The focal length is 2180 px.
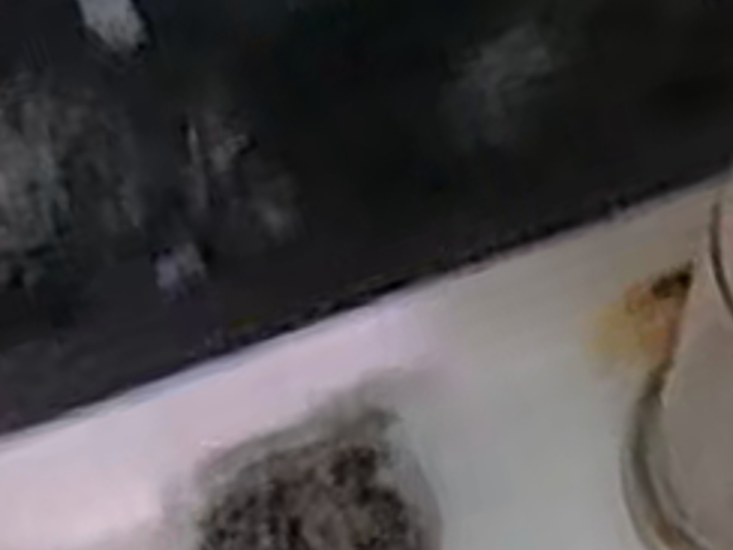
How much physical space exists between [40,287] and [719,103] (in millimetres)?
45

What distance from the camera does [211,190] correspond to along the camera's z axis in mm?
141

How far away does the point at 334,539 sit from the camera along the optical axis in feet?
1.348

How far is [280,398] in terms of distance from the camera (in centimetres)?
44.7

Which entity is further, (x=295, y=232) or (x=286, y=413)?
(x=286, y=413)

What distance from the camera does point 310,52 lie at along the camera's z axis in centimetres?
14.4

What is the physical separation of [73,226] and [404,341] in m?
0.303

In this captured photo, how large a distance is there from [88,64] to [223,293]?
0.018 m

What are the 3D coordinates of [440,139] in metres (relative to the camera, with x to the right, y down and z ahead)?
(0.005, -0.009, 0.141)

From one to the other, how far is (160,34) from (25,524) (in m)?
0.305

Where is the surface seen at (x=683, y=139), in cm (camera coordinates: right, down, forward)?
(2.1, -0.9, 14.1)

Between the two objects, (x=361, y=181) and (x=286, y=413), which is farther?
(x=286, y=413)

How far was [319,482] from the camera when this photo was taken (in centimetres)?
42.3

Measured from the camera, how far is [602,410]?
447mm

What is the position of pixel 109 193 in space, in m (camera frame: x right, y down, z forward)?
(-0.016, -0.005, 0.142)

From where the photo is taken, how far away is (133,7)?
0.146 metres

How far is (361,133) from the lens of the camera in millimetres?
141

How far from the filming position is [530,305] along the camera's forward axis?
17.51 inches

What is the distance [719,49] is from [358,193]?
2.5 centimetres
